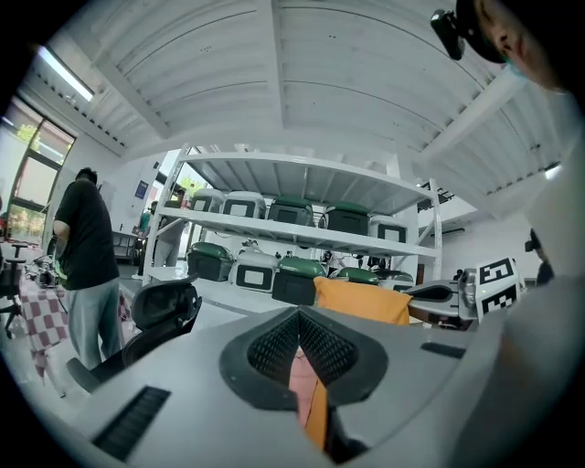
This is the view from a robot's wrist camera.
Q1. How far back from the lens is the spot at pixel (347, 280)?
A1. Roughly 77.1 centimetres from the viewpoint.

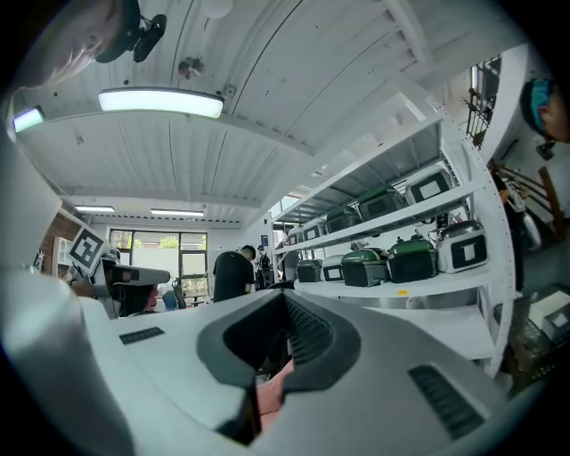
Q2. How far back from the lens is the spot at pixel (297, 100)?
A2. Roughly 115.9 centimetres from the viewpoint.

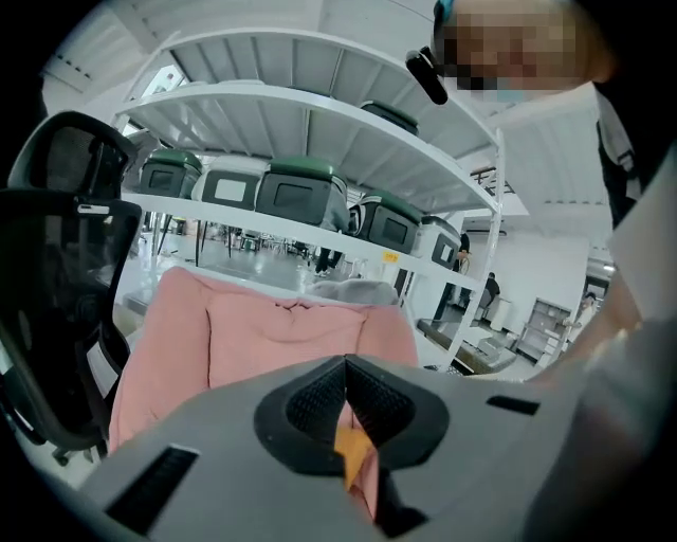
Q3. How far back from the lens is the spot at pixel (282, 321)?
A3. Roughly 35.4 centimetres from the viewpoint.

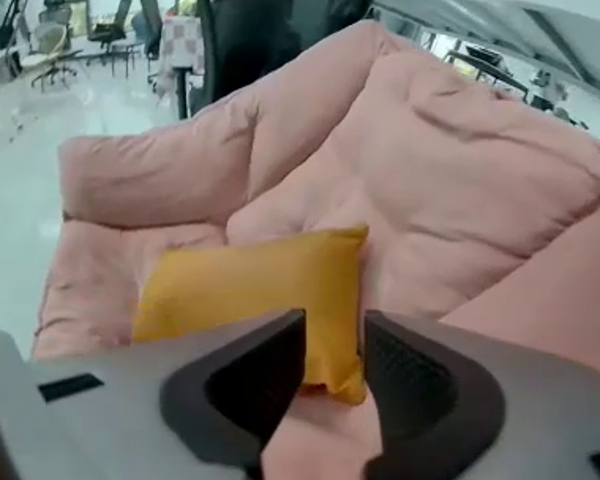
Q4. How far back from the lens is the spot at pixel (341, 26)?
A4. Roughly 55.9 centimetres from the viewpoint.

